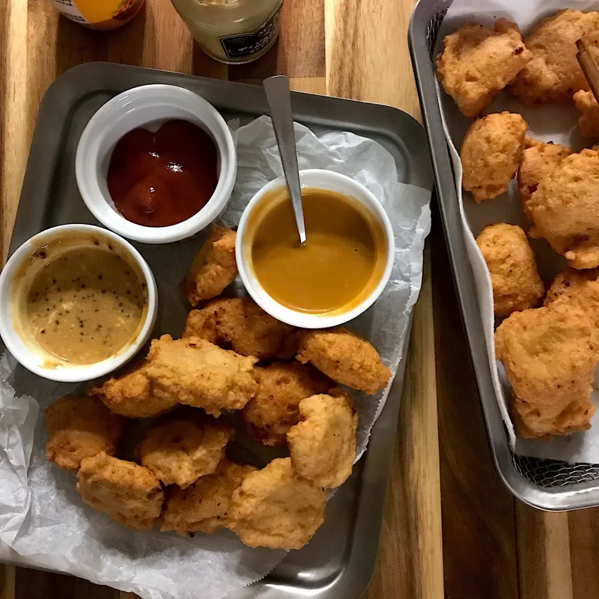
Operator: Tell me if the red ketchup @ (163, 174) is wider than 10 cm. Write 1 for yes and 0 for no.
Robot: 0
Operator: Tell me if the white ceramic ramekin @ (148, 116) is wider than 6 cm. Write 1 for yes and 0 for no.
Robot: 1
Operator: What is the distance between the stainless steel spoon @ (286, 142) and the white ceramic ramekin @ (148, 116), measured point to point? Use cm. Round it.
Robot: Estimated: 8 cm.
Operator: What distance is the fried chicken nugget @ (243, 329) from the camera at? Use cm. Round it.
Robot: About 51 cm.
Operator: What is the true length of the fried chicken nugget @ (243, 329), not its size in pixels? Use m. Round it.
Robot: Roughly 0.06 m.
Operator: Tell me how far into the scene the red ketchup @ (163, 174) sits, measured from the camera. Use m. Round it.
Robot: 0.50 m from the camera.
